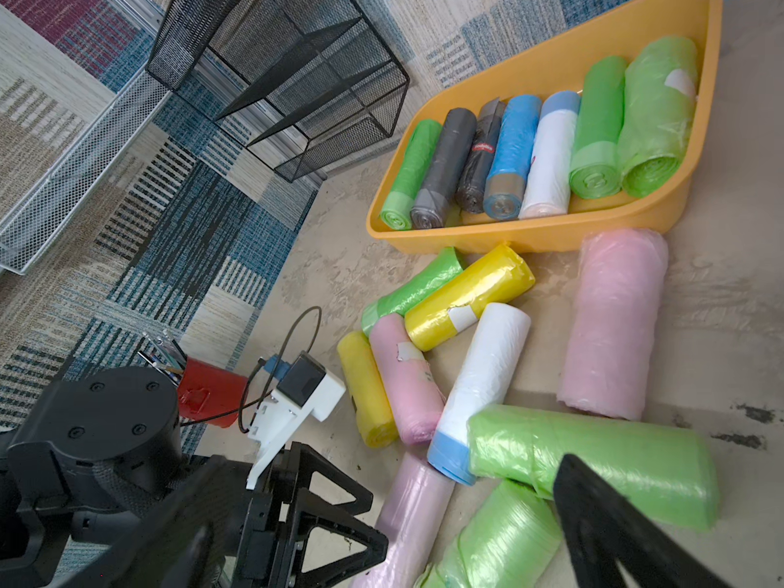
Prompt: If the gripper ignored the item closer to the image's top edge, which of the pale green roll at (x=503, y=548) or the white roll at (x=481, y=386) would it pick?
a. the pale green roll
b. the white roll
Response: a. the pale green roll

Prompt: Should someone who says the white roll at (x=481, y=386) appears left of the gripper in the wrist camera view be corrected?
a. yes
b. no
Response: a. yes

Prompt: If the white roll at (x=481, y=386) were moved farther out on its current side of the gripper, which way would it go in the image, left or right?
a. left
b. right
Response: b. right

